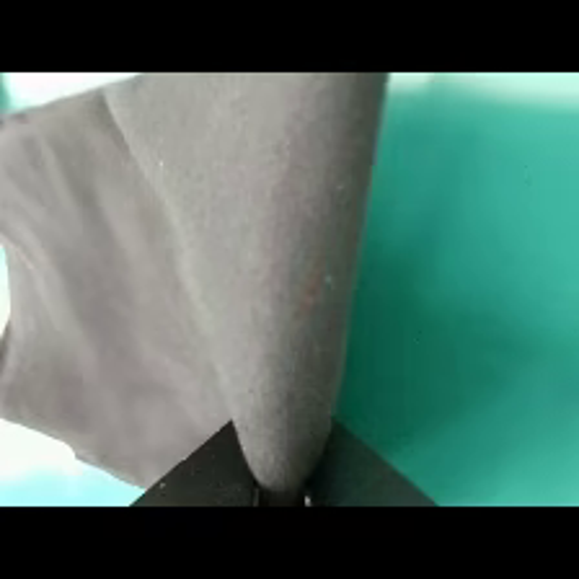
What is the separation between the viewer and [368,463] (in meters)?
0.123

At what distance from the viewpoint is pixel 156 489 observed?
0.110 meters

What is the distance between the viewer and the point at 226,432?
0.458 ft

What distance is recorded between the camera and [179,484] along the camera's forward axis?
0.365 ft

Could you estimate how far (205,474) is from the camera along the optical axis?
4.57 inches

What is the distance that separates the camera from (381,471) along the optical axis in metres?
0.119

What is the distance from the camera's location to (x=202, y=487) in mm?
111

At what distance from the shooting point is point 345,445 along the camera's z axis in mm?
132
